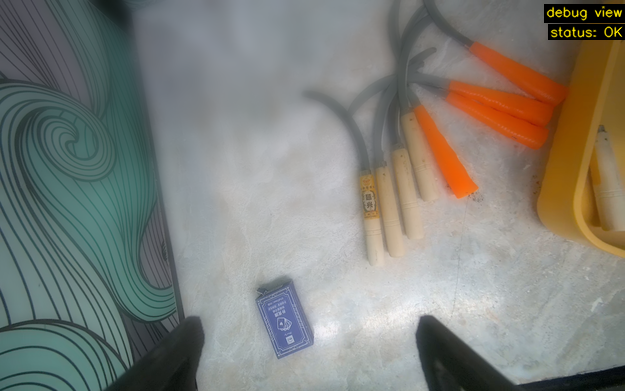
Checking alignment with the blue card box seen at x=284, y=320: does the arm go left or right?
From what I can see, left.

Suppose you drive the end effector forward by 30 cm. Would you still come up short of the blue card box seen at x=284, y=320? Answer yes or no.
No

